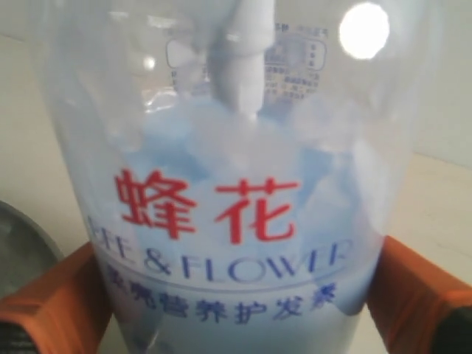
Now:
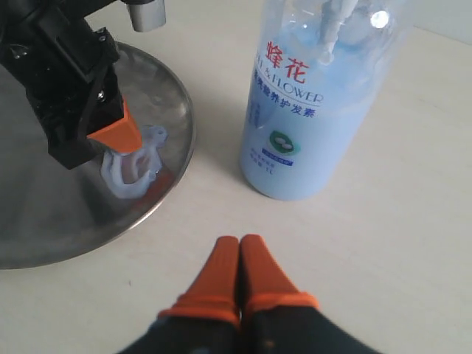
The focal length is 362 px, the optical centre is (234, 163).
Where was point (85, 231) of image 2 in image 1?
out of view
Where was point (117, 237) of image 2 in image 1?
out of view
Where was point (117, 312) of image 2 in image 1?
out of view
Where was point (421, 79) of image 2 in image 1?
[413, 205]
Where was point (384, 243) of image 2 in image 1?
out of view
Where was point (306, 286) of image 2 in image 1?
out of view
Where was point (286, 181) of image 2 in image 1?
out of view
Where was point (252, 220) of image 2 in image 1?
out of view
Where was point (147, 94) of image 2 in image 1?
out of view
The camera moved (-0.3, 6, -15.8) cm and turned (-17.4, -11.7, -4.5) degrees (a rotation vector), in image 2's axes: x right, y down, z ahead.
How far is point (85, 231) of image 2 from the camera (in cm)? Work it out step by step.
Same point in image 1: out of view, so can't triangulate
Depth by eye ≈ 30.0 cm
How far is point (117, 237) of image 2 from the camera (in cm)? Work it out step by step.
Same point in image 1: out of view, so can't triangulate
Depth by eye ≈ 29.5 cm
